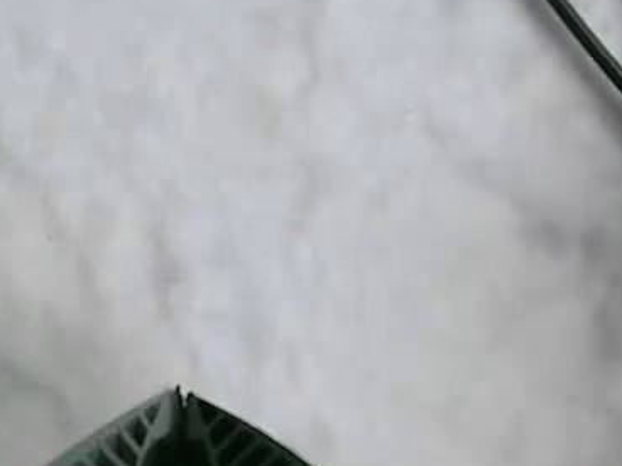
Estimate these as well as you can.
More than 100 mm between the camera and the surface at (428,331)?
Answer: yes
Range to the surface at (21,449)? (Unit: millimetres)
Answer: 167 mm
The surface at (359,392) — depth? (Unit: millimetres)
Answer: 166 mm
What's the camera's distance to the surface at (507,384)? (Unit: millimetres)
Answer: 165 mm
